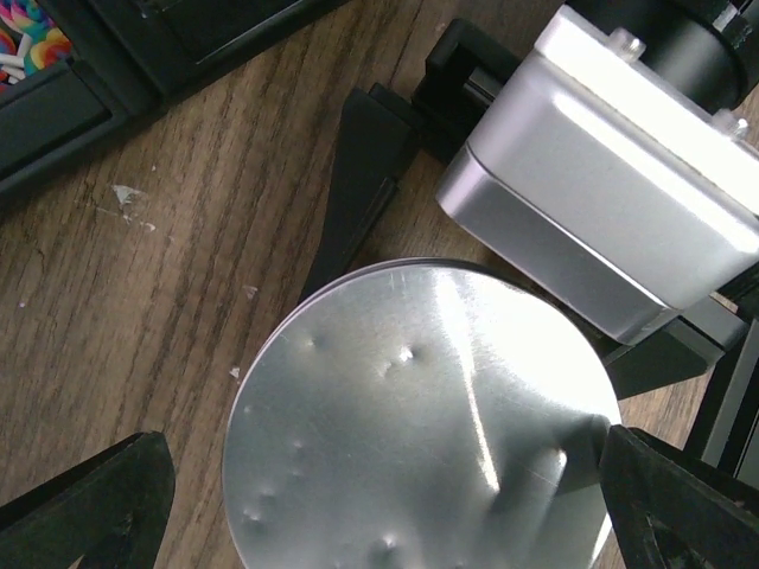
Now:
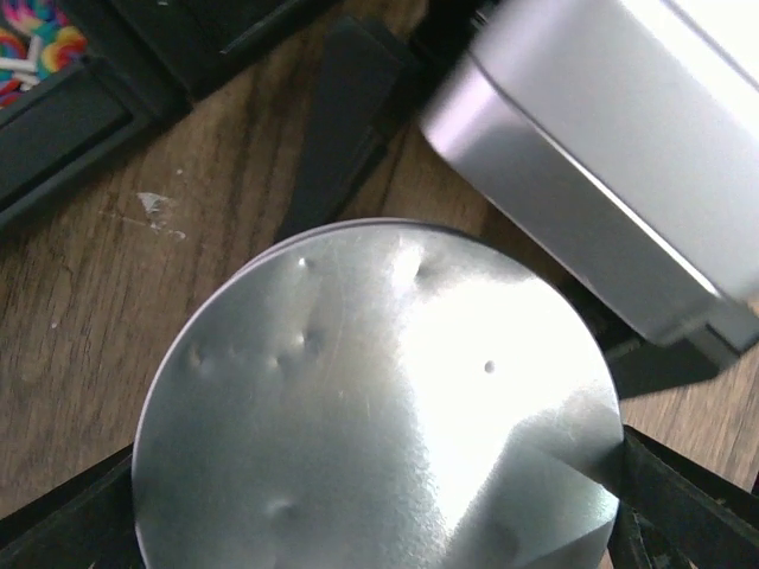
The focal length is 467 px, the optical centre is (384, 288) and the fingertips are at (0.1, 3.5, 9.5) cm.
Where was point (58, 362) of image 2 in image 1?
[24, 339]
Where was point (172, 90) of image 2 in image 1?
[150, 93]
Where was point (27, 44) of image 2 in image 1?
[18, 41]
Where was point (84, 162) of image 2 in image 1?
[61, 154]
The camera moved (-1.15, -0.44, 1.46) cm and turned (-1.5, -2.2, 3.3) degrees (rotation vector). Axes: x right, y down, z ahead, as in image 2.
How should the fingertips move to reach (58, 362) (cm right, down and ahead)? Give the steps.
In image 1: (24, 339)
Lens distortion: small
Without the rotation = (24, 339) rotated by (1.5, 2.2, -3.3) degrees = (56, 345)
Parallax in y = 345 − 362 = -17 px
Pixels from centre = 345 − 288 = 57 px
Depth = (focal length × move down − pixels from centre × move ahead) ÷ parallax = (467 × (-0.44) − 57 × 1.46) ÷ (-17) = (-205.48 − 83.22) ÷ (-17) = -288.7 ÷ (-17) = 17.0 cm
Right of the camera ≈ -12.1 cm
Down from the camera ≈ 2.7 cm
Offset = (right, down, depth) − fingertips = (-12.1, 2.7, 17.0) − (0.1, 3.5, 9.5) = (-12.2, -0.8, 7.5) cm
If I closed now, would that point be between the fingertips? no
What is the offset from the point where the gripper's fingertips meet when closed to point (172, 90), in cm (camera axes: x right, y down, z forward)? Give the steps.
In image 1: (150, 93)
Lens distortion: small, but the shift is too small to rely on once the turn is undone
Depth by eye ≈ 13.7 cm
Right of the camera = (x − centre x) × depth ÷ focal length = (172 − 384) × 13.7 ÷ 467 = -6.2 cm
Down from the camera = (y − centre y) × depth ÷ focal length = (90 − 288) × 13.7 ÷ 467 = -5.8 cm
Offset = (right, down, depth) − fingertips = (-6.2, -5.8, 13.7) − (0.1, 3.5, 9.5) = (-6.3, -9.3, 4.2) cm
If I closed now, would that point be between the fingertips? no
